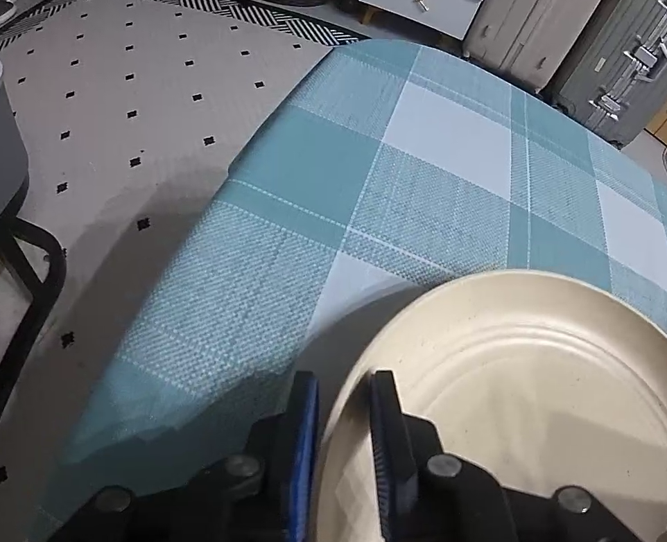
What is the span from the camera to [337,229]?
0.570 feet

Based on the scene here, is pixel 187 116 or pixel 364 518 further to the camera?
pixel 187 116

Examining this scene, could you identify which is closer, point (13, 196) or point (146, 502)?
point (146, 502)

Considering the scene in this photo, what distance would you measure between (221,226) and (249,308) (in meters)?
0.037

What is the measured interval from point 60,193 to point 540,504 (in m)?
0.801

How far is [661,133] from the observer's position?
4.744 feet

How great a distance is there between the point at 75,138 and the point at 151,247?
0.328 m

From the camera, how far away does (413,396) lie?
135 mm

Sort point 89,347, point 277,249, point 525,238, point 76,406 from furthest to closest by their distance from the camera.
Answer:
point 89,347 → point 76,406 → point 525,238 → point 277,249

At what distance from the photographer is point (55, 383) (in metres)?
0.486

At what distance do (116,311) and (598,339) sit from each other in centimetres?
59.5

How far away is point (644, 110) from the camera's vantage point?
1.006 m

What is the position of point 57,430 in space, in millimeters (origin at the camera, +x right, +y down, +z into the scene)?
(-373, 213, 456)

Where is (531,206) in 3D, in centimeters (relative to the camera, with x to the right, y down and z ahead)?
(10.9, -3.6, 21.5)

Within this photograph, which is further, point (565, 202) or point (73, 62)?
point (73, 62)

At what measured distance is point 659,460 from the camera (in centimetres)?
13.6

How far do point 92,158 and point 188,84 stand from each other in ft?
0.968

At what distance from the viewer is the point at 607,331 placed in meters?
0.162

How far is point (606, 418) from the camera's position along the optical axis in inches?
5.74

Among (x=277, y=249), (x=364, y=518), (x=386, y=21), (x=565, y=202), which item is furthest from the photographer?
(x=386, y=21)

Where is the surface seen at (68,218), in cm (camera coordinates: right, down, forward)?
(-45.1, -8.9, 62.0)

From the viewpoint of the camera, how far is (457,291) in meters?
0.147

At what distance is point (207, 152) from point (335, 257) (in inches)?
26.69
